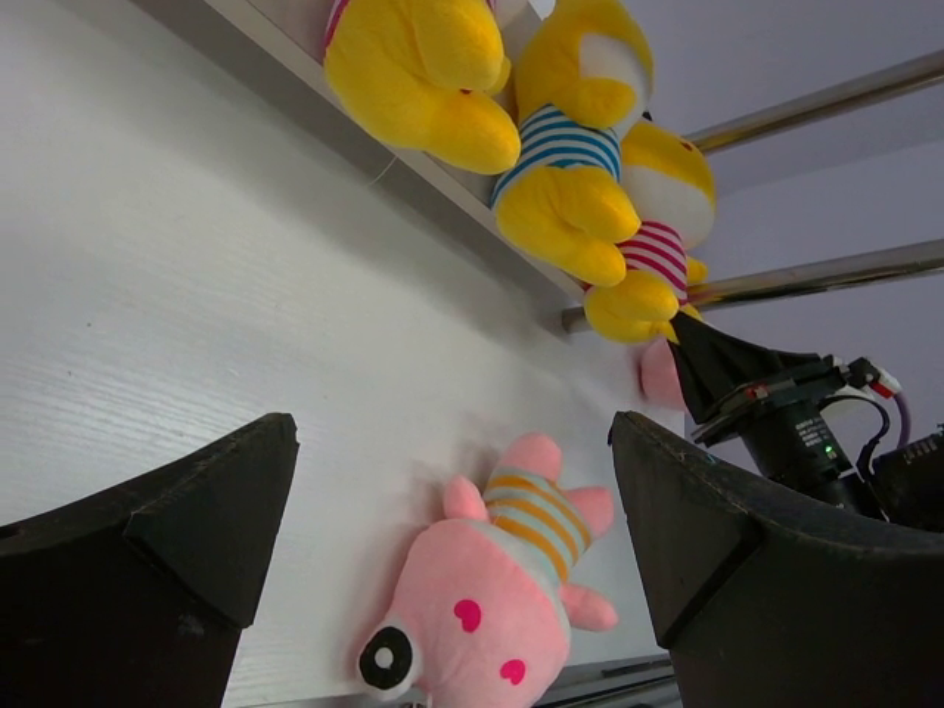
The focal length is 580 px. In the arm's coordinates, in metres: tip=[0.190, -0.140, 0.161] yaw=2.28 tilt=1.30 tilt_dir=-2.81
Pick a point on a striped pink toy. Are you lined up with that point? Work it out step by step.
Striped pink toy: at (487, 590)
Going straight down, the gripper lands at: (163, 453)
Offset right in the image ≈ 0.146 m
Offset up in the image ≈ -0.067 m
Image right, in the arm's axes = (cos(yaw), sin(yaw)) = (cos(2.28), sin(2.28)) = (-0.651, 0.759)
Image up, in the arm's axes = (-sin(yaw), cos(yaw)) = (-0.759, -0.651)
Move = offset right × image right + offset up × image up = 0.146 × (-0.651, 0.759) + (-0.067) × (-0.759, -0.651) = (-0.044, 0.154) m
Target = tip + move = (0.190, -0.140) + (-0.044, 0.154) = (0.146, 0.014) m
Distance to move = √((-0.044)² + 0.154²) = 0.160 m
Lined up (within 0.02 m)? 0.160 ≥ 0.02, so no
